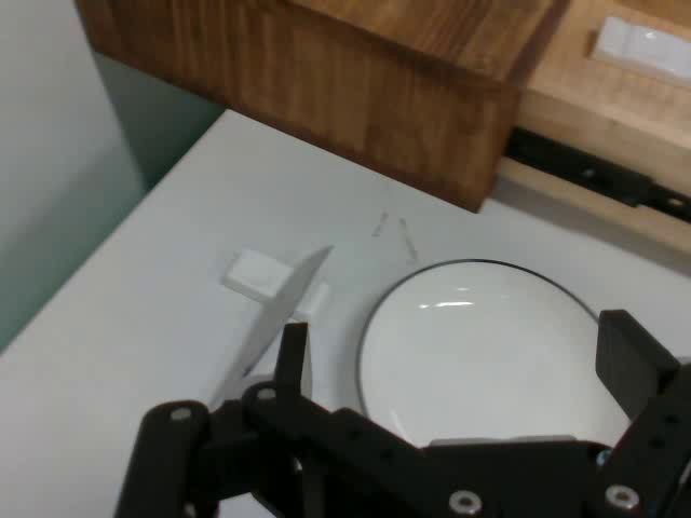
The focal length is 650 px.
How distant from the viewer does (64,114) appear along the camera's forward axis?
2.001 ft

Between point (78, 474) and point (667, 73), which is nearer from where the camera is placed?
point (78, 474)

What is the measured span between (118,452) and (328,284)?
18.5 centimetres

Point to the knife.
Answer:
(276, 318)

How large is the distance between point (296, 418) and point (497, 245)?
0.43m

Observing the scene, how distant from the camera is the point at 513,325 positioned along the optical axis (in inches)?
18.78

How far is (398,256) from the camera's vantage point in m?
0.52

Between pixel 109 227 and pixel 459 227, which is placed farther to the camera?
pixel 109 227

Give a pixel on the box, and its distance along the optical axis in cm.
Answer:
[324,76], 50.1 cm

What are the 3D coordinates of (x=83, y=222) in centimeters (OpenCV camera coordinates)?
(-27.8, -3.8, 69.8)

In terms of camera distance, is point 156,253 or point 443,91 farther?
point 156,253

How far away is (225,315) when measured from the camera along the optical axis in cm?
47.7

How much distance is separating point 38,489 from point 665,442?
40.0 centimetres

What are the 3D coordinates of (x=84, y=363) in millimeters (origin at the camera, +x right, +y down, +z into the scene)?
(-179, 72, 451)

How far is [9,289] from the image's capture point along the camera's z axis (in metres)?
0.63

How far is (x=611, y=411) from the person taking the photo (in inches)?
17.75

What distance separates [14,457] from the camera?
41.4 centimetres

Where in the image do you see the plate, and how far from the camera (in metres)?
(474, 351), 0.469 metres

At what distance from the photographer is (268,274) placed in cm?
48.4

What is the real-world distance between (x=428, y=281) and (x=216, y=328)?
0.16 metres
